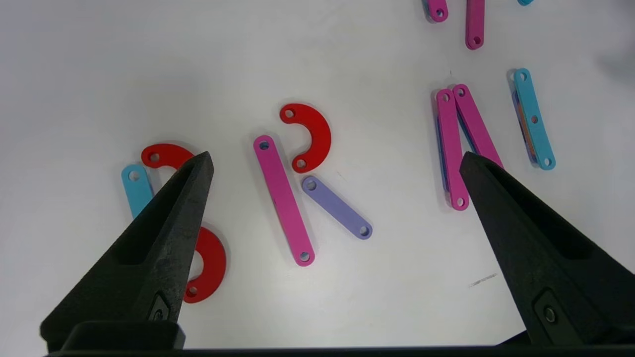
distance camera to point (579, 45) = 38.7cm
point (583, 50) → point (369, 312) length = 40.4cm
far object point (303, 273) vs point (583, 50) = point (583, 50)
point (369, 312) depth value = 32.5cm
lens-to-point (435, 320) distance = 33.8cm
